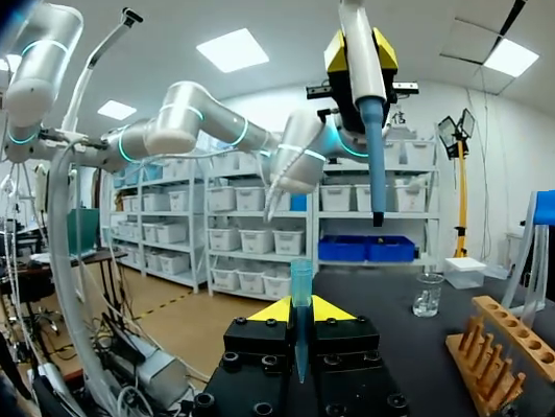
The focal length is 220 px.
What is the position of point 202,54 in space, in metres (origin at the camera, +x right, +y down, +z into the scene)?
(-0.888, -1.712, 1.934)

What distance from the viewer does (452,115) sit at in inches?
73.01

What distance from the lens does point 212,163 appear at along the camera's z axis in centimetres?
239.6

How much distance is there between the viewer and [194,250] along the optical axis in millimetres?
2432

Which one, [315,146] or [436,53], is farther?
[436,53]

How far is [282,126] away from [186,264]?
224.1 cm

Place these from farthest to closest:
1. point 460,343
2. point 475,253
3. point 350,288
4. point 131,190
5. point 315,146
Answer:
1. point 131,190
2. point 475,253
3. point 350,288
4. point 315,146
5. point 460,343

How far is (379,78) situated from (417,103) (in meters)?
2.724

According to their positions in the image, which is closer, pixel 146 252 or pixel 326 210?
pixel 326 210

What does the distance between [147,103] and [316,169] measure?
3.706 m

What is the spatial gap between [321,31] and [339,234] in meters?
2.166

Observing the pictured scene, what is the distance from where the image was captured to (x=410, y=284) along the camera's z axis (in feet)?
1.755

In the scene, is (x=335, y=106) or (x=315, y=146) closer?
(x=315, y=146)

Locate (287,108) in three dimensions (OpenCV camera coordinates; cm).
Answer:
(10.0, -127.6, 260.6)

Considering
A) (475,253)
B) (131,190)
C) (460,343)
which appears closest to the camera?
(460,343)

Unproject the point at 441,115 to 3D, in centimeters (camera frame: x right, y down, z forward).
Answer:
(190.5, -115.1, 190.9)

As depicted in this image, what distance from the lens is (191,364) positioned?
43.35 inches

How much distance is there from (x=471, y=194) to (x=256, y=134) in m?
2.472

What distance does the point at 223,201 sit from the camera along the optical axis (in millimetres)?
2190

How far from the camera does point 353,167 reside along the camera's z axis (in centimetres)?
182.2

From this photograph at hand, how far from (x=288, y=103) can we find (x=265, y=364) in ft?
9.510

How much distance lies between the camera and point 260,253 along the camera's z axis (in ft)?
6.944

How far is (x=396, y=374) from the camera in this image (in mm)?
199
